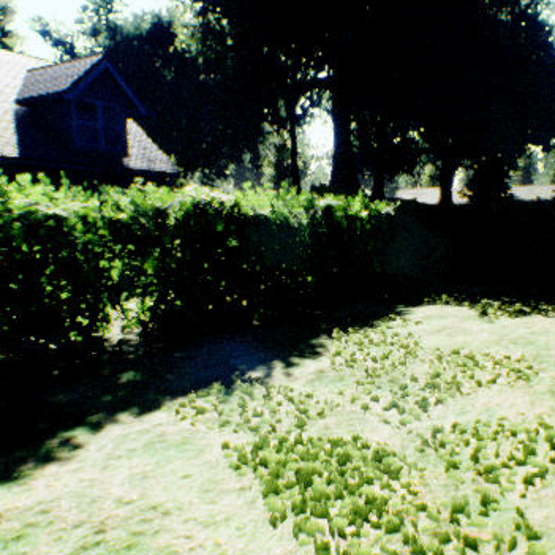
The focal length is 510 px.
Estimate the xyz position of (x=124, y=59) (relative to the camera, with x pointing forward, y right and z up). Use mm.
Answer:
(60845, -16548, 24017)

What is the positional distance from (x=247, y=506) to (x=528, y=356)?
5150mm

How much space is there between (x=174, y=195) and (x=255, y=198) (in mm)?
1672

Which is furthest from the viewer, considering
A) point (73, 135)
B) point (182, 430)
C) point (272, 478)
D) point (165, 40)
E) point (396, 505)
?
point (165, 40)

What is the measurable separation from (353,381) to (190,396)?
2.06 m

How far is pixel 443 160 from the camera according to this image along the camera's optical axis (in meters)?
56.7

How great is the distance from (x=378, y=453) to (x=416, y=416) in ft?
2.98

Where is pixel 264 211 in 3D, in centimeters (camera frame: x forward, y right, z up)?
(893, -16, 111)

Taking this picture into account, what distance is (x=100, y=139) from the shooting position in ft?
59.8

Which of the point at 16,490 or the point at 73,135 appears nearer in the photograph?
the point at 16,490

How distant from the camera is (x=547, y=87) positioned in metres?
49.2

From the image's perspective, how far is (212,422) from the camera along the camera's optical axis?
16.3 ft

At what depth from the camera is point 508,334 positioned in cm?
804

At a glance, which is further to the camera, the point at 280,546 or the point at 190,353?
the point at 190,353

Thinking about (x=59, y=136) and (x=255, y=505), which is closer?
(x=255, y=505)

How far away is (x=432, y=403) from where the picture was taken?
5.58m

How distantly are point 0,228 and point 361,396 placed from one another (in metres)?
4.22

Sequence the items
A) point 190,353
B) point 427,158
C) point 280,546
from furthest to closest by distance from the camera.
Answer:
point 427,158 → point 190,353 → point 280,546

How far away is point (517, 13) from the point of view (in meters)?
42.2

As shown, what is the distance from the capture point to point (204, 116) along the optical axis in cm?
6175

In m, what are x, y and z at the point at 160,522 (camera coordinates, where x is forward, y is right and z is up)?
(3.27, -0.73, -1.59)

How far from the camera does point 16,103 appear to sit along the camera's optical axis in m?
17.8

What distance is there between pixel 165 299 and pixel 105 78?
13262mm
